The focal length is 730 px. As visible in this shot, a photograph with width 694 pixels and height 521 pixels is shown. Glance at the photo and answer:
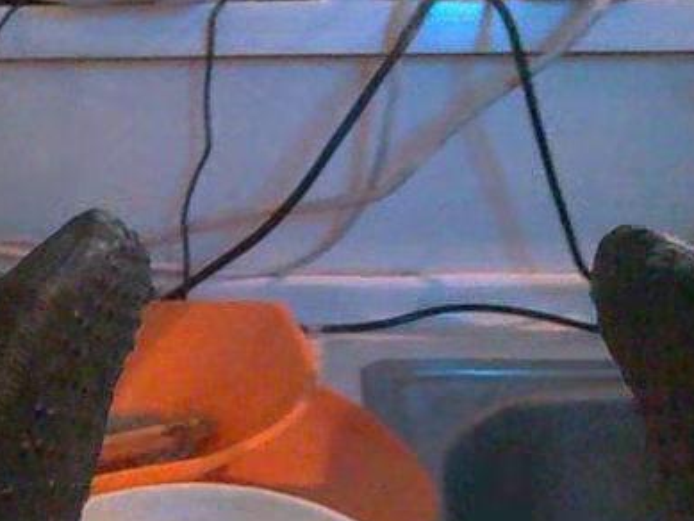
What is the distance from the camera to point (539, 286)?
1.745 feet

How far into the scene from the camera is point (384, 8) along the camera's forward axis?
1.512ft

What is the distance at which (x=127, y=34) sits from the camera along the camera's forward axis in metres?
0.463

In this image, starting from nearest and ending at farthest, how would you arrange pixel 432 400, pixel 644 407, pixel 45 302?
pixel 45 302 → pixel 644 407 → pixel 432 400

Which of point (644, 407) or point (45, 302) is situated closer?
point (45, 302)

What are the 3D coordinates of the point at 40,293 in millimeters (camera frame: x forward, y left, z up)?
(72, 31, -3)

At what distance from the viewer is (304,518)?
23.8 cm

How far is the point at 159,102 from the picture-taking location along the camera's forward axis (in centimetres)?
49.0

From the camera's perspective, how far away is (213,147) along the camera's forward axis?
500mm

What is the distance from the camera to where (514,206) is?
520 millimetres

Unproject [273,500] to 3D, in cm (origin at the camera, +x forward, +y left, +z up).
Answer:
(24.3, 2.4, -7.9)

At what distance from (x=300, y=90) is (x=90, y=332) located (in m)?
0.428

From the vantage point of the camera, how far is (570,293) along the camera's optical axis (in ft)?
1.743

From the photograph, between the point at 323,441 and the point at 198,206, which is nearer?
the point at 323,441

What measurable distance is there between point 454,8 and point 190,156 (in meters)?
0.206

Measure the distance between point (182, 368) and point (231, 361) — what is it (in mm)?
29

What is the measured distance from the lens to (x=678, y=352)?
8.4 cm

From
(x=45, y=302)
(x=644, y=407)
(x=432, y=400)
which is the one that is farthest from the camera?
(x=432, y=400)

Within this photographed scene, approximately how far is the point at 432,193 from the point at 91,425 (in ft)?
1.473

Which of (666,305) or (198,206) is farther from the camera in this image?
(198,206)

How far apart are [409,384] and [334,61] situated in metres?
0.220

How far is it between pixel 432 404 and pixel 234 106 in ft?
0.778

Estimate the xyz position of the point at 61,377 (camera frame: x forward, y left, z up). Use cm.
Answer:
(7.4, 2.9, -1.2)
